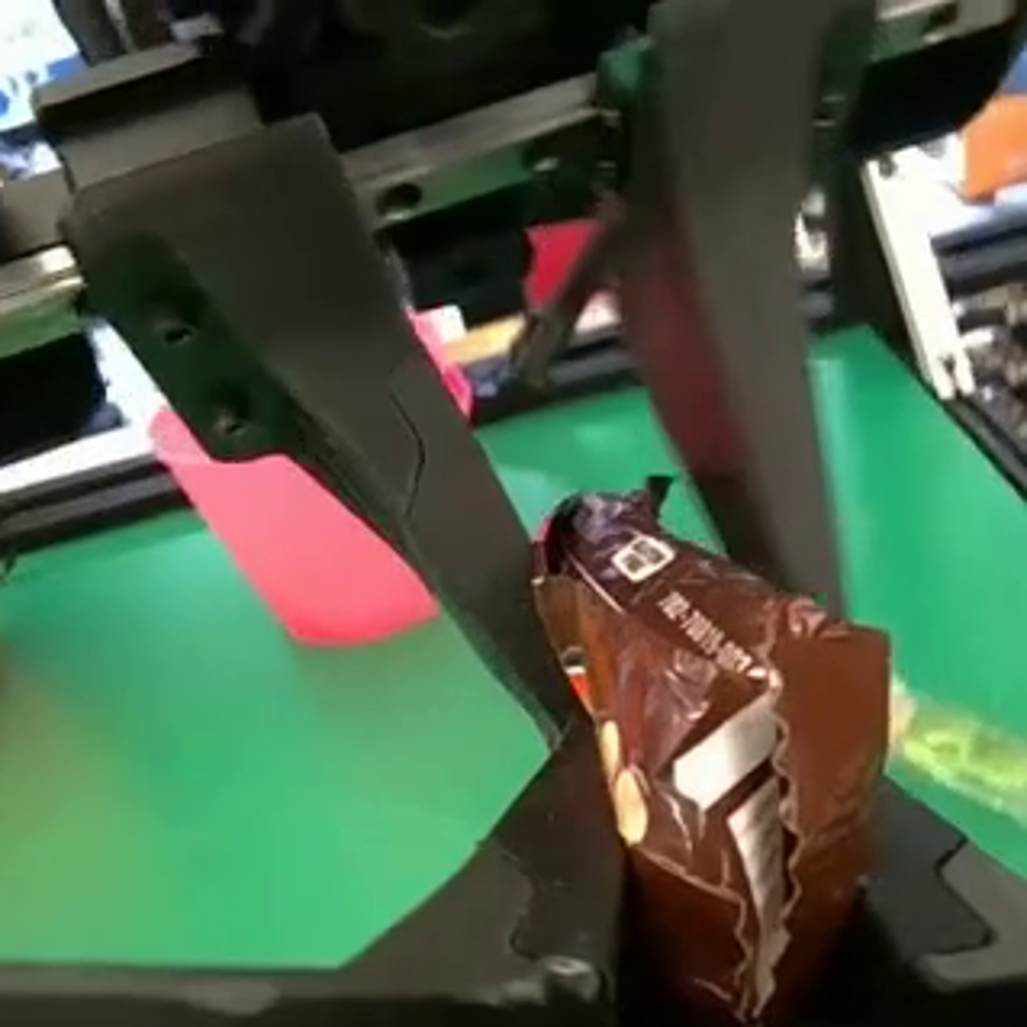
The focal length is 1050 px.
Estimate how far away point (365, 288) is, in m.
0.115
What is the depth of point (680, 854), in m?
0.072
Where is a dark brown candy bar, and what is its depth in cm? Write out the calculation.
Position in the image: (725, 677)
Edges: (616, 811), (884, 757)
Size in the image = √((884 - 616)² + (811 - 757)²) = 273 px
Physical size ≈ 2.0 cm
Distance from the camera = focal length × physical size / size in the image = 1050 × 2.0 / 273 = 7.7 cm
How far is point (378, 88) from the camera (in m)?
0.129
